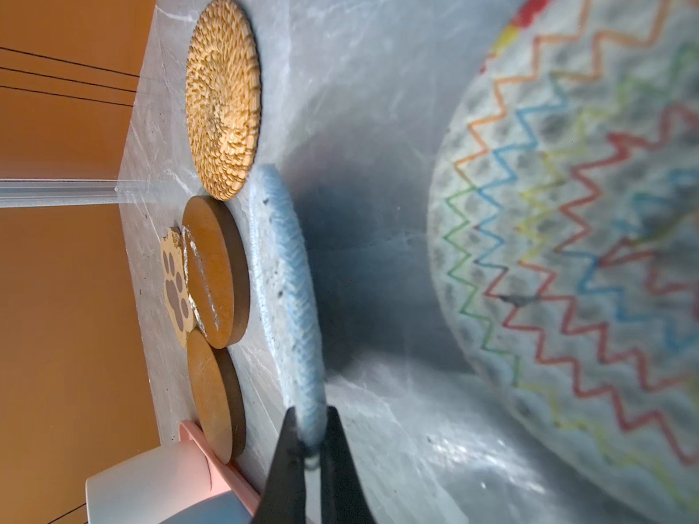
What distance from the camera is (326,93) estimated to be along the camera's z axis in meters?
0.112

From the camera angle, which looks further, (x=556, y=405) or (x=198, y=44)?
(x=198, y=44)

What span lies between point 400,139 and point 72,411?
32.75 inches

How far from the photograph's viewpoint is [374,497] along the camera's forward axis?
0.128 m

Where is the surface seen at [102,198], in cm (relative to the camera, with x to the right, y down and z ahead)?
(-58.6, -14.1, 63.4)

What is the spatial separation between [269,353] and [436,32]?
0.166m

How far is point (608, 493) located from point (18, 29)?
0.512 m

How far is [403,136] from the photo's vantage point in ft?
0.300

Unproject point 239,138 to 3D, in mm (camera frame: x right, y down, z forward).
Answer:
(-62, -65, 157)

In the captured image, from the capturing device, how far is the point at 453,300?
3.35 inches

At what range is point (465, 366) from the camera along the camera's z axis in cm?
9.1

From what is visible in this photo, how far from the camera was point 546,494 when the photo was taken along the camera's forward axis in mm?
81

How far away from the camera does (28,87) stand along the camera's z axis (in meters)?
0.328

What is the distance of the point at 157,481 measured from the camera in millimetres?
275

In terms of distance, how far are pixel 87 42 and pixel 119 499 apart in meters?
0.444

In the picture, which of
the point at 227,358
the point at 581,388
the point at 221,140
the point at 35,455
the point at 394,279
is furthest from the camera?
the point at 35,455

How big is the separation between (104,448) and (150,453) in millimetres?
474

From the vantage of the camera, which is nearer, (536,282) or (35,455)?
(536,282)

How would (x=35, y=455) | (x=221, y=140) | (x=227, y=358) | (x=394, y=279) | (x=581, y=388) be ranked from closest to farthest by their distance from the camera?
(x=581, y=388) → (x=394, y=279) → (x=221, y=140) → (x=227, y=358) → (x=35, y=455)

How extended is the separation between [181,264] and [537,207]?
0.287 metres

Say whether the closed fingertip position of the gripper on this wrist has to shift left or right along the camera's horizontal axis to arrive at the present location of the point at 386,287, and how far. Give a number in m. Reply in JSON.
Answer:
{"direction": "right", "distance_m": 0.023}

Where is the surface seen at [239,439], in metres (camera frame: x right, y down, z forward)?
(-0.086, 0.129, 0.224)

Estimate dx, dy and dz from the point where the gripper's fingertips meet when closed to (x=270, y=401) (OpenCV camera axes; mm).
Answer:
(-40, 36, 92)

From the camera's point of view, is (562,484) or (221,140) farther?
(221,140)

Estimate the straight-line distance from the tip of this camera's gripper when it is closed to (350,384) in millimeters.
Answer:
34

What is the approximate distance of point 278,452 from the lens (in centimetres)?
7.3

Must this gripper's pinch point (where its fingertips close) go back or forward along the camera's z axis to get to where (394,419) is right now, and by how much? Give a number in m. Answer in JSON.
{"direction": "forward", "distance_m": 0.018}
